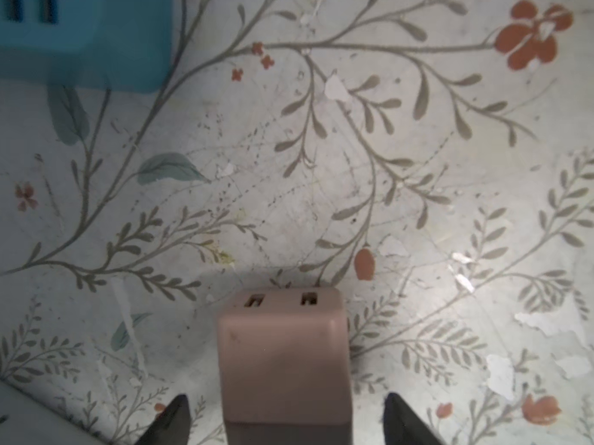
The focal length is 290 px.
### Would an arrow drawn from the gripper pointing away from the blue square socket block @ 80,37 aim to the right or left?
right

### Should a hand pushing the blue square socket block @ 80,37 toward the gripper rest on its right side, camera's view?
no

